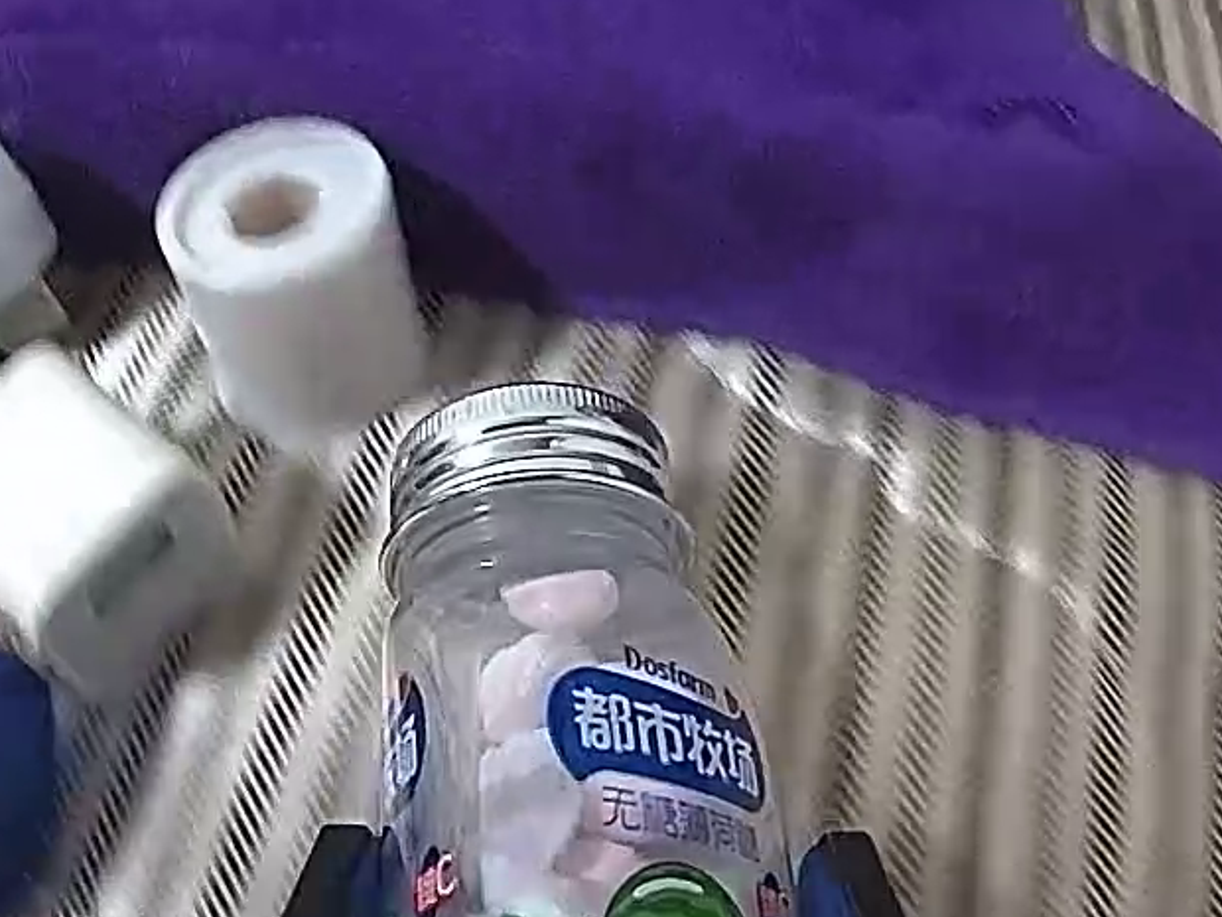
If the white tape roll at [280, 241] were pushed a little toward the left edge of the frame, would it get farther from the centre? yes
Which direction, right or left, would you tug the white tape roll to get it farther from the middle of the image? left
